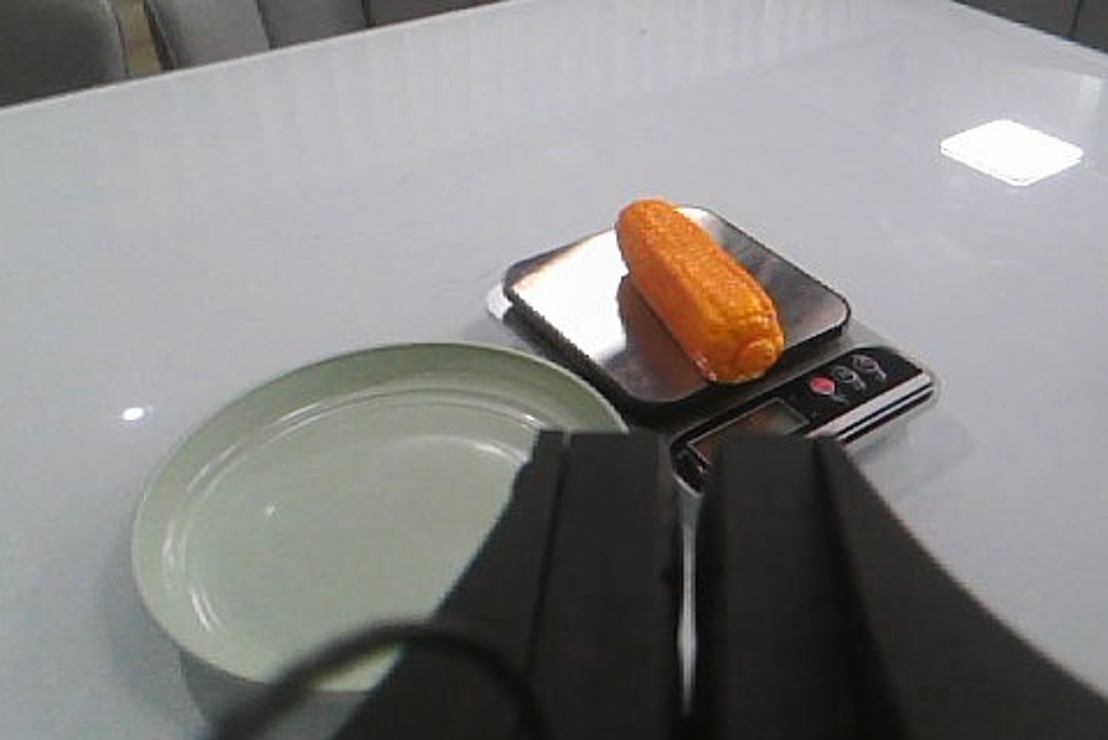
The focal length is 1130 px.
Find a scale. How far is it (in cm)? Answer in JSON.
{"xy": [837, 383], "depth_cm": 53.9}
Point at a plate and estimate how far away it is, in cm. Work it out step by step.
Location: (327, 506)
Edge pixels: (181, 644), (495, 349)
Size in pixels = sqrt((495 - 181)**2 + (644 - 349)**2) = 431 px
True size ~ 18.9 cm
Distance = focal length * true size / size in pixels = 1130 * 18.9 / 431 = 49.6 cm
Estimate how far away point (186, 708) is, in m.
0.41
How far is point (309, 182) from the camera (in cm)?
75.2
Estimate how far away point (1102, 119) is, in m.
0.87
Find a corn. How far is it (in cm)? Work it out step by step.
Location: (715, 307)
Edge pixels: (658, 318), (733, 260)
Size in pixels = sqrt((733 - 658)**2 + (318 - 260)**2) = 95 px
True size ~ 4.4 cm
Distance = focal length * true size / size in pixels = 1130 * 4.4 / 95 = 52.3 cm
